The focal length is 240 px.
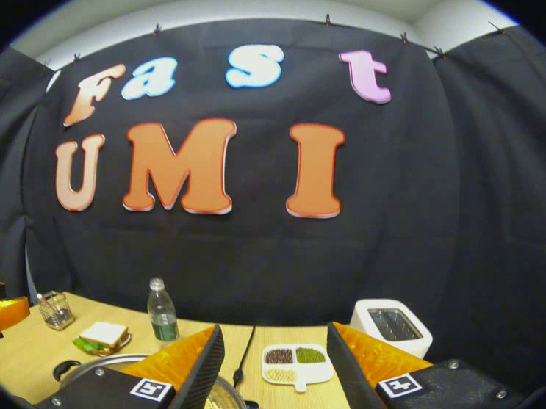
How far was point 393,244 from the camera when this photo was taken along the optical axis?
0.618 m

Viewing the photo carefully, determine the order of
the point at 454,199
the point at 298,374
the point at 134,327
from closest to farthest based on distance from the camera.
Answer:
the point at 298,374 → the point at 134,327 → the point at 454,199

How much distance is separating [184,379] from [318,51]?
79.1 cm

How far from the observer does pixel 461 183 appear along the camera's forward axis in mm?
621

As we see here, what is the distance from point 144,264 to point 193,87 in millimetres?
603

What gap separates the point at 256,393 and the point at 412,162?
74.5cm

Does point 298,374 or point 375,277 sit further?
point 375,277

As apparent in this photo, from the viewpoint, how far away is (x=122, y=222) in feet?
1.986

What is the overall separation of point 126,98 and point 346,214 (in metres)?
0.763

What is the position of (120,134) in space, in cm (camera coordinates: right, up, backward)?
(-44.7, 24.8, -55.9)

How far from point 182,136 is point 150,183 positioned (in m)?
0.173

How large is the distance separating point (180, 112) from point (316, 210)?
1.544 ft

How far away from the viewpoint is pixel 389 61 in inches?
21.84

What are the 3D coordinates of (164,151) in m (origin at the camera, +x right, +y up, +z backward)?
(-0.288, 0.165, -0.568)

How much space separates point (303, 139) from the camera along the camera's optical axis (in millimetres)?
577

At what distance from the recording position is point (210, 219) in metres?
0.605

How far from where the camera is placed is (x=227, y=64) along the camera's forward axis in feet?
1.792

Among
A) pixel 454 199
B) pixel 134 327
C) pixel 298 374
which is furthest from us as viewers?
pixel 454 199

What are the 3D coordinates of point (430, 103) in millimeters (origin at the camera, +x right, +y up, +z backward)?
(500, 385, -560)

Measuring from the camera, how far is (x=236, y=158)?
22.78 inches

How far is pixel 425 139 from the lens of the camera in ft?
1.887

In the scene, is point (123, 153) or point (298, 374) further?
point (123, 153)

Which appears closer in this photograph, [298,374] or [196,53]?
[298,374]
